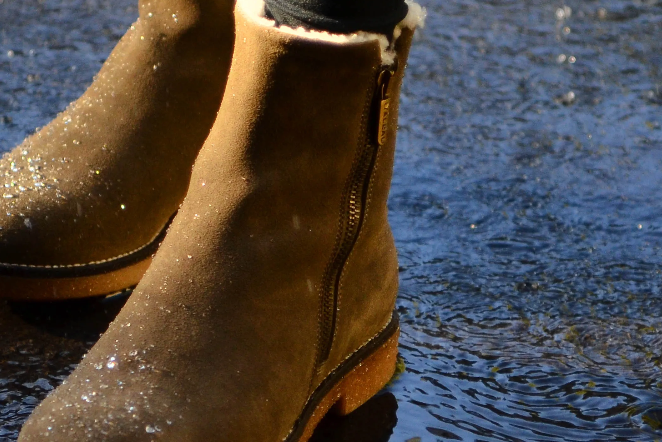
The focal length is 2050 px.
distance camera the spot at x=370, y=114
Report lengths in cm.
approx. 99.5 cm

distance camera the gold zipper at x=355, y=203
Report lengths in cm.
approx. 101.2 cm

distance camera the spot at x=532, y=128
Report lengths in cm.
approx. 139.2 cm

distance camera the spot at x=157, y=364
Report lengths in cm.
approx. 97.5 cm

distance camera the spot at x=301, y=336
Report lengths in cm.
approx. 100.5 cm

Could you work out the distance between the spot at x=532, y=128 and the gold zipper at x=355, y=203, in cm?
approx. 41.2 cm

